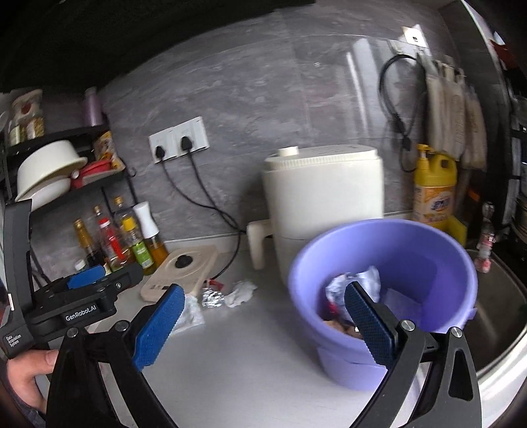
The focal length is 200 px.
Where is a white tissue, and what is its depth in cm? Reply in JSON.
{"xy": [242, 293], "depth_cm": 38.4}
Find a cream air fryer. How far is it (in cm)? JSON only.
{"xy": [317, 189], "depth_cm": 26.7}
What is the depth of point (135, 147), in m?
0.495
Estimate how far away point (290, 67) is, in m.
0.374
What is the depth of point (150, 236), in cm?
53.6
